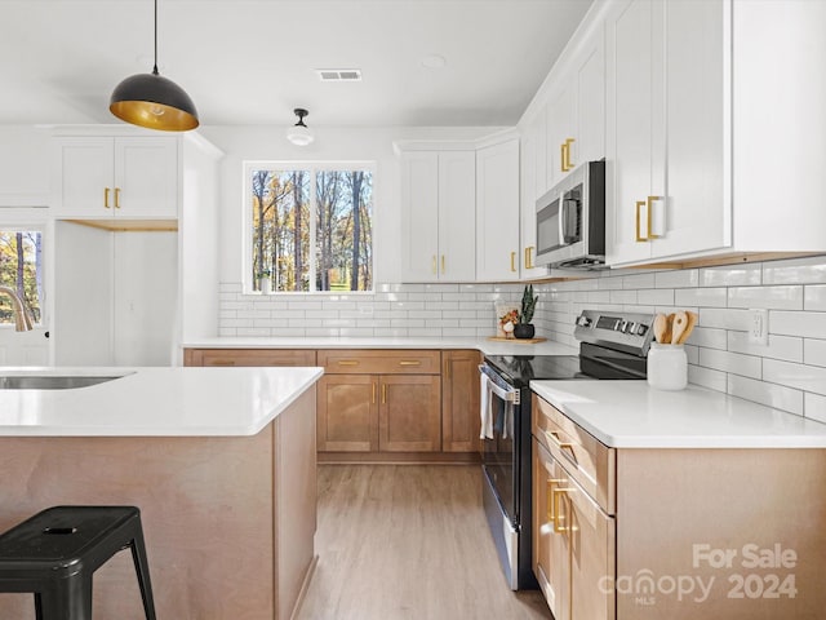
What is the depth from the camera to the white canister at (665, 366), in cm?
179.7
